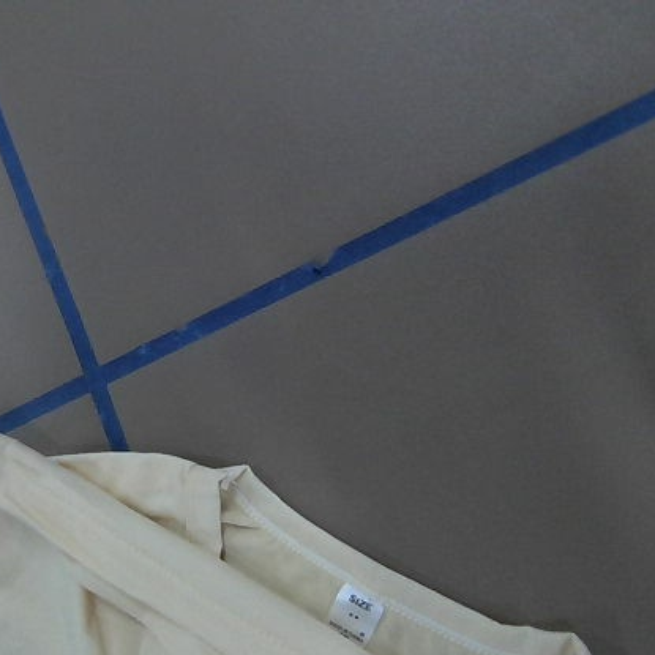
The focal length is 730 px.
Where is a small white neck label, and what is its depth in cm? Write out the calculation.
Pixel: (355, 614)
Opposite edges: (333, 601), (376, 626)
Size in pixels = sqrt((376 - 333)^2 + (626 - 601)^2) = 50 px
Real size: about 2.1 cm
Depth = focal length * real size / size in pixels = 730 * 2.1 / 50 = 30.7 cm
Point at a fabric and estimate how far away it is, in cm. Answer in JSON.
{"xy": [92, 603], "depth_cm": 37.3}
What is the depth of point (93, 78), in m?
0.37
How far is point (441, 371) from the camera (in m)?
0.30
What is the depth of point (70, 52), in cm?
37.4
